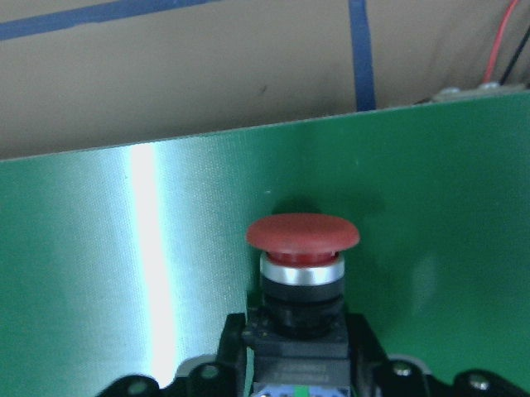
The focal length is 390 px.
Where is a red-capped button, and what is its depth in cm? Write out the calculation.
Position in the image: (295, 239)
Endpoints: (247, 239), (358, 239)
Size in the image = 358 - 247 = 111 px
Actual size: about 4.0 cm
Distance from the camera = focal length * actual size / size in the image = 390 * 4.0 / 111 = 14.1 cm
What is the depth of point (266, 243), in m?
0.133
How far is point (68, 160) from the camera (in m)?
0.164
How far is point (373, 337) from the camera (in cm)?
13.4
